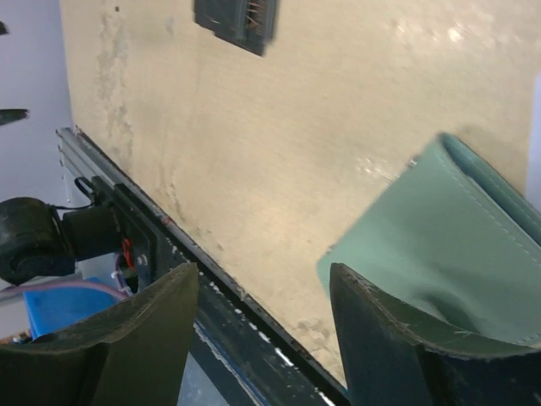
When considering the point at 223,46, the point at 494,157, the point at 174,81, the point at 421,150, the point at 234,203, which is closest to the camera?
the point at 494,157

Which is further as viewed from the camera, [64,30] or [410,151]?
[64,30]

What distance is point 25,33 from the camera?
570 millimetres

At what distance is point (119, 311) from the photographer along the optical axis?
3.56 inches

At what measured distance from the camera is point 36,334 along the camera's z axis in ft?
1.714

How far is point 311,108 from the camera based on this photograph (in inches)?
8.15

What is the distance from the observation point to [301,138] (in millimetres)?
218

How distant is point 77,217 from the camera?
1.450 ft

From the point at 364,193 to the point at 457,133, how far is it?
5.4 cm

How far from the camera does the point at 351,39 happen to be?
7.05 inches

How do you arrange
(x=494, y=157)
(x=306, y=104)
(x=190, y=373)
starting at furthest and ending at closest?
(x=190, y=373) > (x=306, y=104) > (x=494, y=157)

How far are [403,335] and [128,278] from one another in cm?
48.7

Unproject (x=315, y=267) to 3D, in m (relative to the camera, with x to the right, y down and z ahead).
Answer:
(0.027, 0.040, 0.230)

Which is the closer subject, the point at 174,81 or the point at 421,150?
the point at 421,150

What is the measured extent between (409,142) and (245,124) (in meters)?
0.121

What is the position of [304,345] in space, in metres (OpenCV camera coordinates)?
(0.024, 0.098, 0.255)

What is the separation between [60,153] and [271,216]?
582 millimetres

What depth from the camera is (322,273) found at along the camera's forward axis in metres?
0.221

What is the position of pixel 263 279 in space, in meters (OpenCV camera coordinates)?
(-0.005, 0.057, 0.277)

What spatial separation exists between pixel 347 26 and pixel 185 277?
0.139 metres

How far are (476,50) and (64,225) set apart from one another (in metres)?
0.438

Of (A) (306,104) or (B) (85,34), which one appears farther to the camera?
(B) (85,34)

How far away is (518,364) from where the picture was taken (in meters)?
0.042
